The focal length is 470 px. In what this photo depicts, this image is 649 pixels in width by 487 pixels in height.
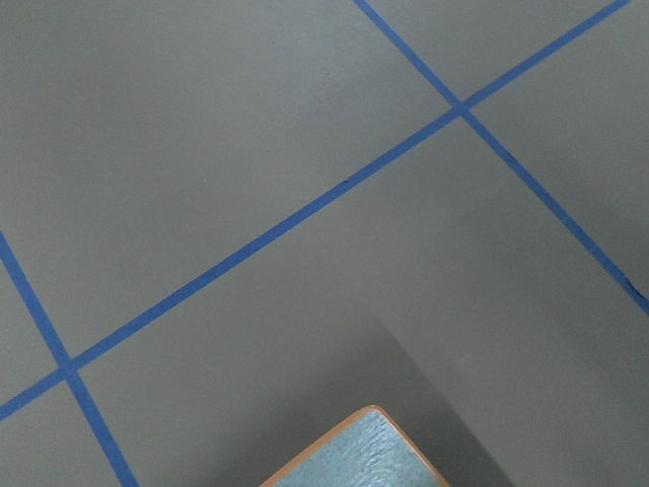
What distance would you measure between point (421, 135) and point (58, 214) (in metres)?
0.33

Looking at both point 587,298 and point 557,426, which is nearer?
point 557,426

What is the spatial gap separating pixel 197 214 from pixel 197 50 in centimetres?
17.2

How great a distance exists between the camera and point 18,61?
0.45 meters

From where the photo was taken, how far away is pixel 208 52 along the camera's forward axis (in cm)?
45.5

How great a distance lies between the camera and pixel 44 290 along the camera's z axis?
0.38m

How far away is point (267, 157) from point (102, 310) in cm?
18.7

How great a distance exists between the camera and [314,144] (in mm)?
426

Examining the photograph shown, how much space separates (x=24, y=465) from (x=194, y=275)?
17.9cm

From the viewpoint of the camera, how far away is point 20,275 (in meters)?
0.38

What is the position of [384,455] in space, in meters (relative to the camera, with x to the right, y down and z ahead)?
(0.037, 0.130, 0.292)

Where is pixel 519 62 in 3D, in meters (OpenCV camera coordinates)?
(0.191, -0.180, 0.461)

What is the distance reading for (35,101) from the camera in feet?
1.42

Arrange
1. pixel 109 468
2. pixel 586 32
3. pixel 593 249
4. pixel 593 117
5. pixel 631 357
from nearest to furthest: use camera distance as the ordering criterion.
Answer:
pixel 109 468 → pixel 631 357 → pixel 593 249 → pixel 593 117 → pixel 586 32

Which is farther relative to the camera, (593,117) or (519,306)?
(593,117)

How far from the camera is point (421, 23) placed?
473 millimetres

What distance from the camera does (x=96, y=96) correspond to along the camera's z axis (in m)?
0.44

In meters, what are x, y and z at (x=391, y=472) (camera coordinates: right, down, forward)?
(0.042, 0.140, 0.290)

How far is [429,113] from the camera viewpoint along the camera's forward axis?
44.0 centimetres

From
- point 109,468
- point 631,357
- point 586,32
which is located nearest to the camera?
point 109,468

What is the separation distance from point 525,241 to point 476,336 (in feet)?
0.31

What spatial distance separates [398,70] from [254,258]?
0.755ft
